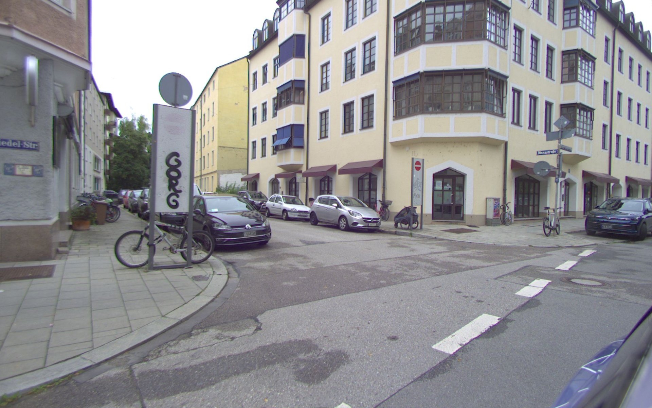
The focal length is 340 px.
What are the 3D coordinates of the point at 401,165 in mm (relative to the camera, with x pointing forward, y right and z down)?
(17407, 4102, -1700)

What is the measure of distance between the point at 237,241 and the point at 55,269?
382cm

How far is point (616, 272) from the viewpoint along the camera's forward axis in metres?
6.82

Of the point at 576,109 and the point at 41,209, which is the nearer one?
the point at 41,209

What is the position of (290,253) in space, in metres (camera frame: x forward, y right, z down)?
(8.28, -0.77, 1.27)

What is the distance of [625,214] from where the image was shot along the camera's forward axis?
43.9 feet

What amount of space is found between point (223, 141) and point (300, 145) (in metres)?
21.6

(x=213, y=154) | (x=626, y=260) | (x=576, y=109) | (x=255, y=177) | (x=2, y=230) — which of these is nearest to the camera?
(x=2, y=230)

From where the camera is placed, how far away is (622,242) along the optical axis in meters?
12.1

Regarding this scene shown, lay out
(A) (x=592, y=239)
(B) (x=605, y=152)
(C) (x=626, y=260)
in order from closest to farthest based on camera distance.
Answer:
(C) (x=626, y=260) < (A) (x=592, y=239) < (B) (x=605, y=152)

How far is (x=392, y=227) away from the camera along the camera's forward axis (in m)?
14.6

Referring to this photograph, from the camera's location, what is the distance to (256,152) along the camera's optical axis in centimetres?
3269

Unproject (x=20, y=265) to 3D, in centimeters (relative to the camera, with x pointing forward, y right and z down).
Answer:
(585, -522, 108)

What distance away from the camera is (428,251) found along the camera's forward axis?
9236mm

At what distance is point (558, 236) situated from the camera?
12.8 m

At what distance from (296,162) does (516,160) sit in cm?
1440

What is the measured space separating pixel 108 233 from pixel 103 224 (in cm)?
344

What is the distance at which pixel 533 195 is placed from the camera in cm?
1986

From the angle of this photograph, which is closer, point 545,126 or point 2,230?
point 2,230

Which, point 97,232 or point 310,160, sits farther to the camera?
point 310,160

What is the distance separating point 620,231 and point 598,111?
1529 centimetres

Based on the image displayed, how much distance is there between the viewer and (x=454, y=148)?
15965 mm

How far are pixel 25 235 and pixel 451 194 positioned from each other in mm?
15641
